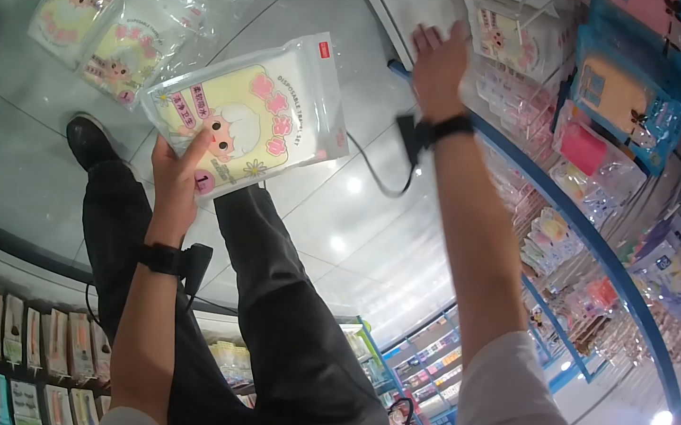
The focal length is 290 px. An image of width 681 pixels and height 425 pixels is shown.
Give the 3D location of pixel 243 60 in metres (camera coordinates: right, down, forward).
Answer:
(-0.116, -0.185, 0.306)

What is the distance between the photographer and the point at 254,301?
0.492 metres

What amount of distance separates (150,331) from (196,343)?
0.559ft

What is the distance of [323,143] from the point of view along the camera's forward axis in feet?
1.333

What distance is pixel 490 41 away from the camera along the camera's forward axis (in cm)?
55.0

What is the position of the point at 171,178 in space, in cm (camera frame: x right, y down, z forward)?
(-20.6, -4.0, 31.0)

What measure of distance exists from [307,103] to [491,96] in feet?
1.880

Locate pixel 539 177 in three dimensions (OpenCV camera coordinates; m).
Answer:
(0.421, -0.068, 0.505)

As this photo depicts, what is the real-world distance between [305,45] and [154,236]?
12.18 inches

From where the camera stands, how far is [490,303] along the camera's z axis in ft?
0.854

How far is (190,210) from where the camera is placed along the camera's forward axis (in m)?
0.346

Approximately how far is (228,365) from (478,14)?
1.610 meters

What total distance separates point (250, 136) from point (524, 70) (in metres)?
0.644

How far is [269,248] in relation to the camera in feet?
1.626

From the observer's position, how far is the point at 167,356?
307 millimetres

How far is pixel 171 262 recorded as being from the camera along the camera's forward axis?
12.71 inches

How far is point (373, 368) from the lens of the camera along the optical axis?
2.626 metres
